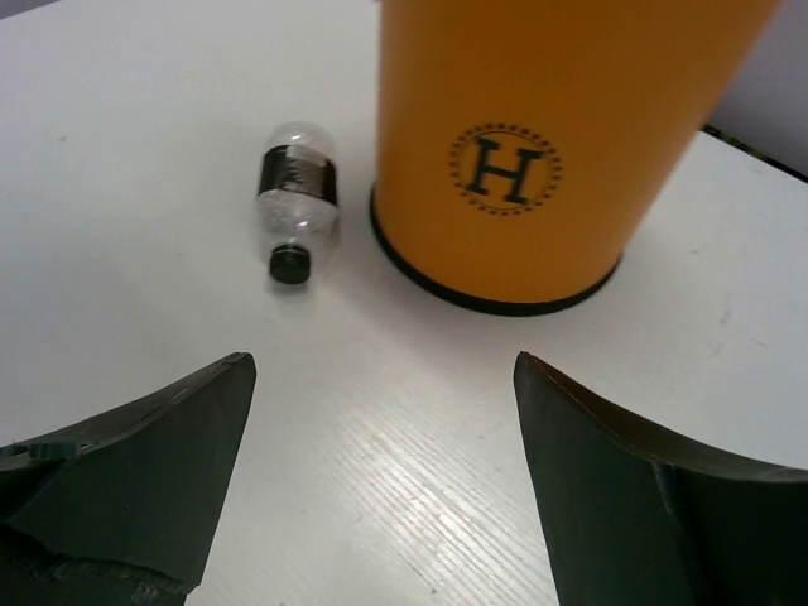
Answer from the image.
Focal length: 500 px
Input: How far does the arm still need to advance before the fingertips are even with the orange bin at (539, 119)?
(A) 15.7 centimetres
(B) 62.1 centimetres
(C) 31.2 centimetres
Output: A
Input: Does the orange bin lie on the left-hand or right-hand side of the gripper?
(A) left
(B) right
Output: B
